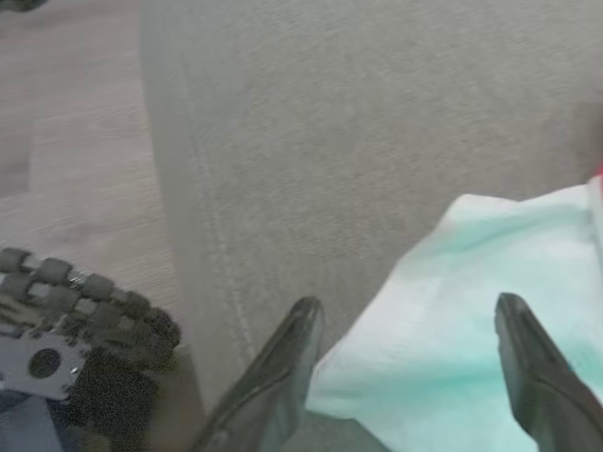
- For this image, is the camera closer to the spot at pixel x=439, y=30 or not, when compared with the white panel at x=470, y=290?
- No
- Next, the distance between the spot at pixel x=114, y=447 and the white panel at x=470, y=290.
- They're about 36.1 cm apart.
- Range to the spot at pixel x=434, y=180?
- 19.7 cm.
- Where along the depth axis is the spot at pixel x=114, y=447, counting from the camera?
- About 37.6 cm from the camera.
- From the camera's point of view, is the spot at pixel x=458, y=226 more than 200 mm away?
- No
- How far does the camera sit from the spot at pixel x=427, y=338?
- Roughly 12.6 cm.
